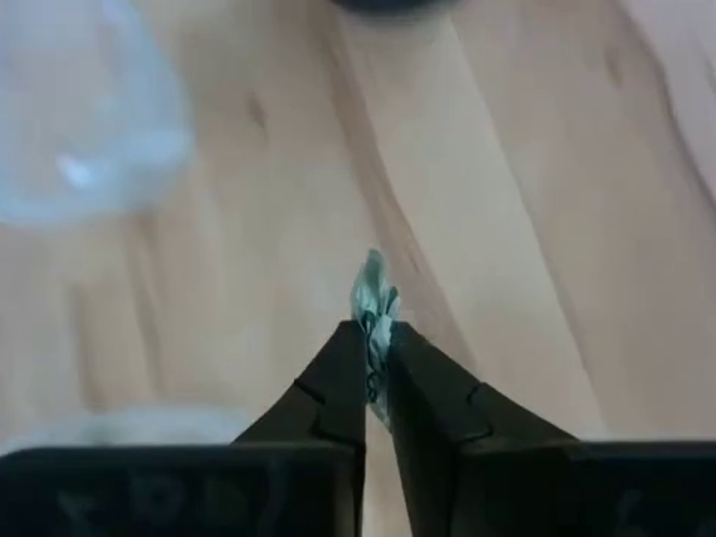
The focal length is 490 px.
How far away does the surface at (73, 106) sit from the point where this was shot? Roughly 256 millimeters
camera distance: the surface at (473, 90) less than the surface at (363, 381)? No
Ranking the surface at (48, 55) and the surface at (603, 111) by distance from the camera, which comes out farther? The surface at (48, 55)
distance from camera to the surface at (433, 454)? Roughly 69 millimeters
